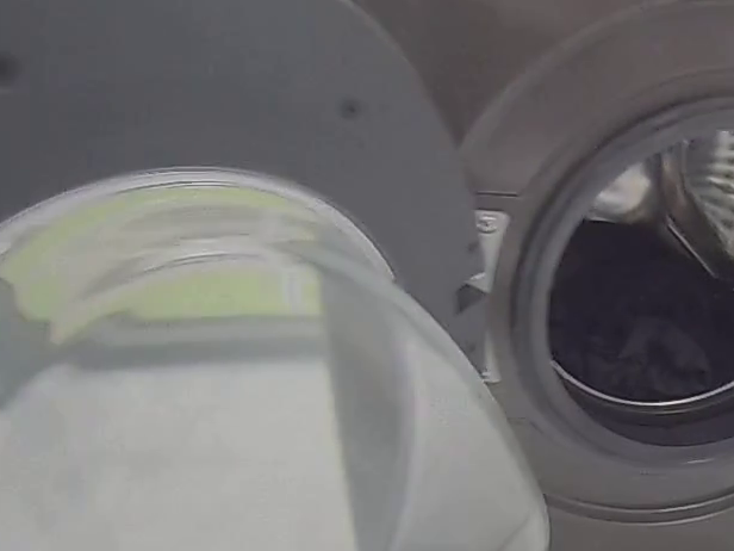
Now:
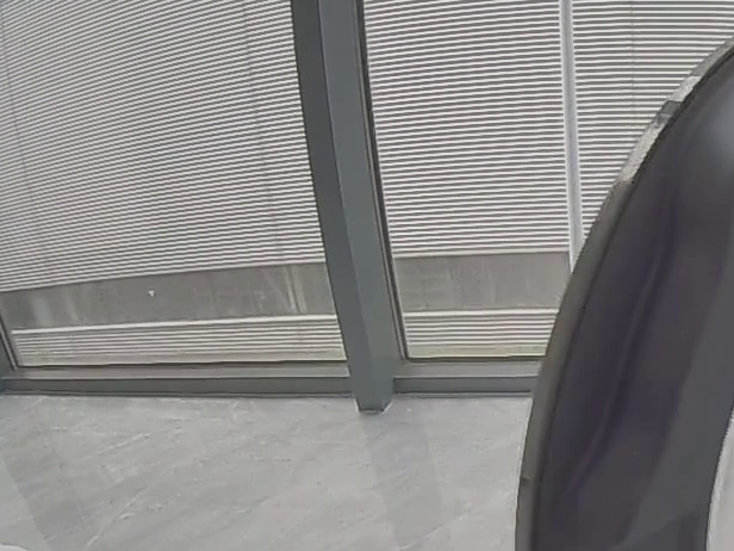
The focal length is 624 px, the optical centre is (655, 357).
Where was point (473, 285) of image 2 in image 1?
hidden
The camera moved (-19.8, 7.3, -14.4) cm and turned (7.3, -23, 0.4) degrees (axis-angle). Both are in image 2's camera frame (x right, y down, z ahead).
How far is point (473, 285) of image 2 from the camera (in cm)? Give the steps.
Same point in image 1: hidden, so can't triangulate
Estimated depth ≈ 138.7 cm
